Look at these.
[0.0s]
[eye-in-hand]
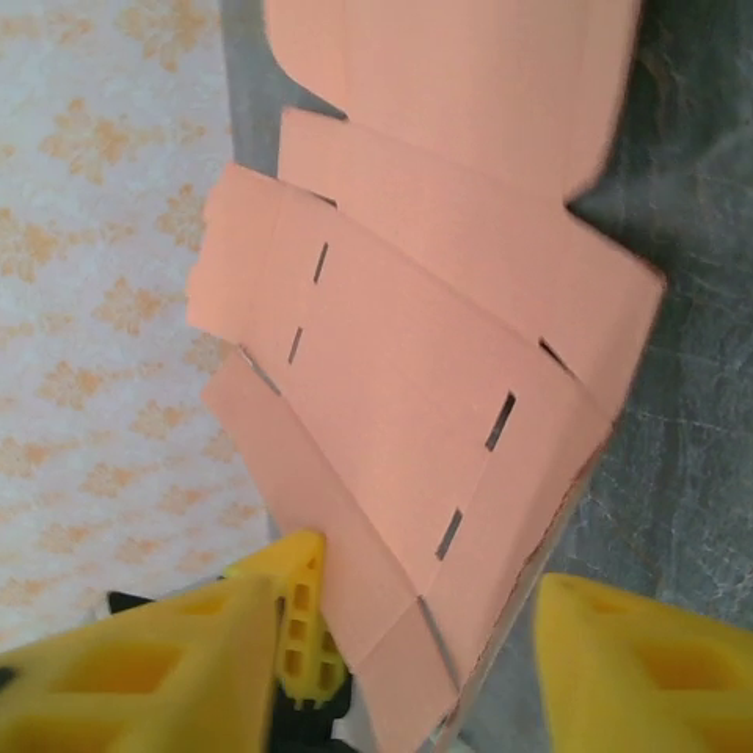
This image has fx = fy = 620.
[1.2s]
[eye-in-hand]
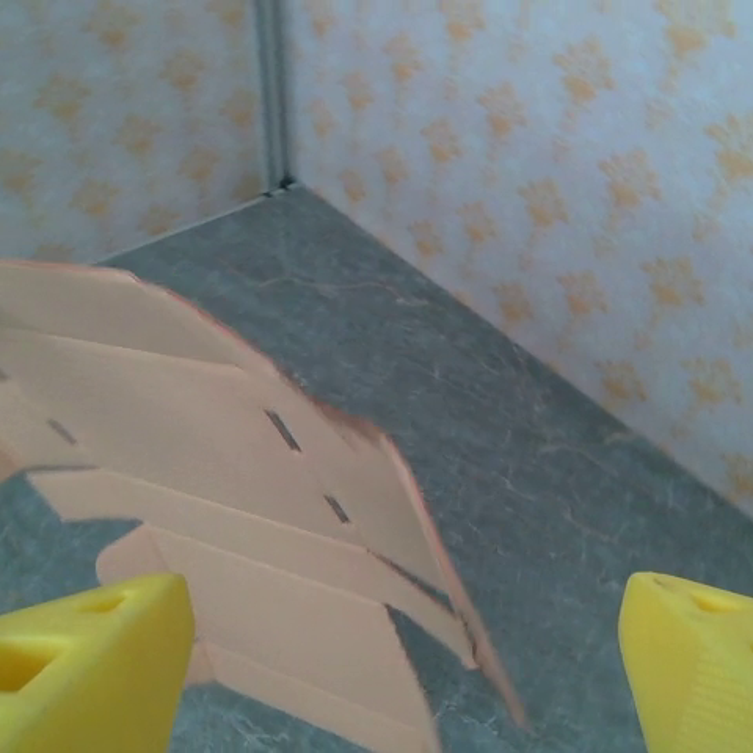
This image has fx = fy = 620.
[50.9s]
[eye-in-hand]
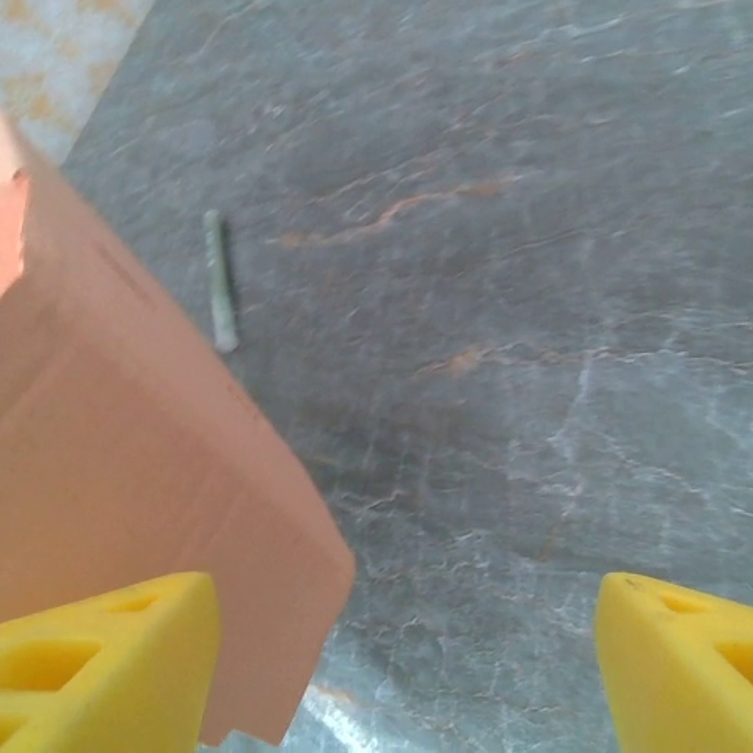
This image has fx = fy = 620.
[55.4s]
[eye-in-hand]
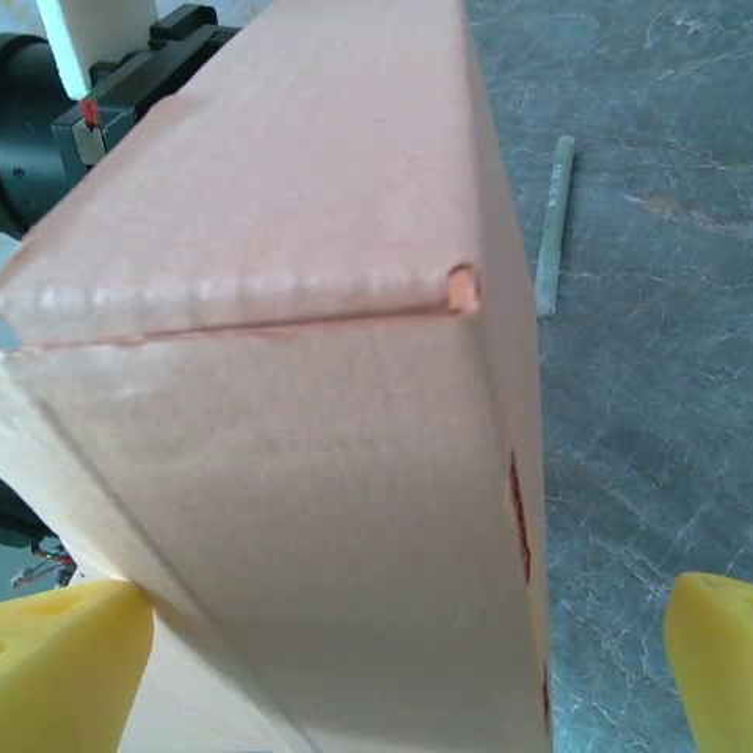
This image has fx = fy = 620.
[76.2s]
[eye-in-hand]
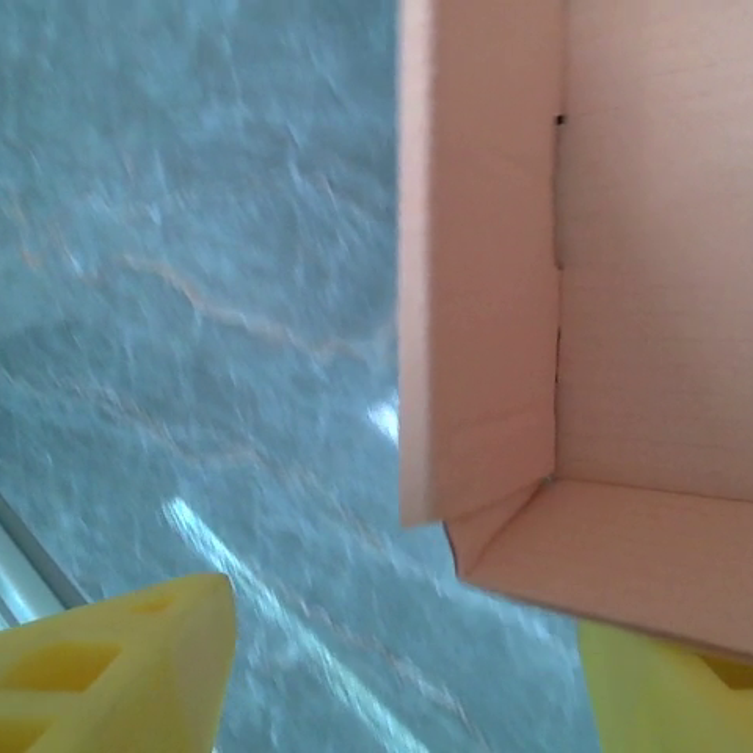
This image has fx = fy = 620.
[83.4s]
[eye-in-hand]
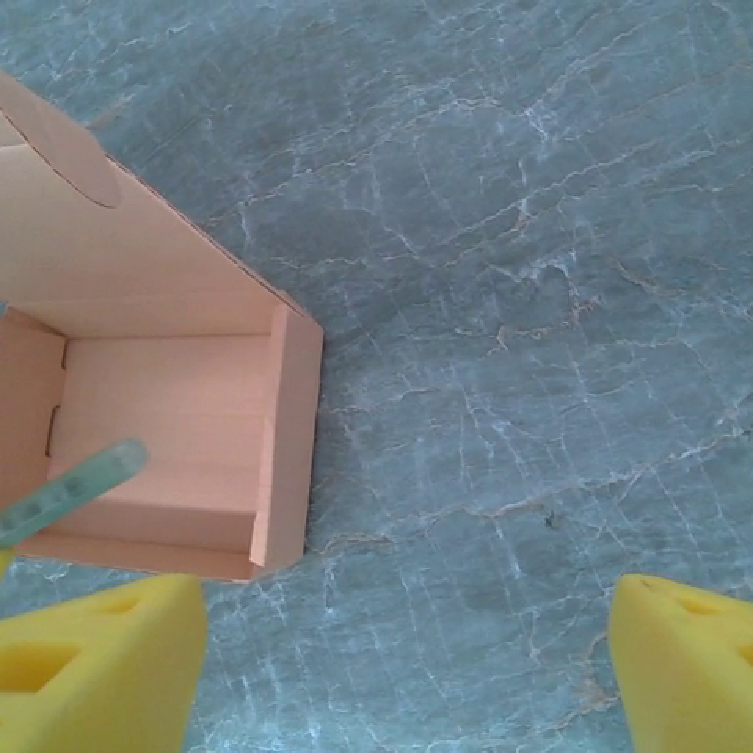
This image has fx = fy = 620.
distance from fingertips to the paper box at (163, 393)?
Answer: 23.6 centimetres
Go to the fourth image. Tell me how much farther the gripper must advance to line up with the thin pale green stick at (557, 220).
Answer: 28.6 centimetres
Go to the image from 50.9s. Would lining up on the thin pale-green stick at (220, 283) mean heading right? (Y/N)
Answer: N
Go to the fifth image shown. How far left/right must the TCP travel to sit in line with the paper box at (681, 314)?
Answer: 4.5 centimetres right
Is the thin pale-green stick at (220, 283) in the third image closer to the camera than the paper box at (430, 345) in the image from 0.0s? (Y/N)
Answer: N
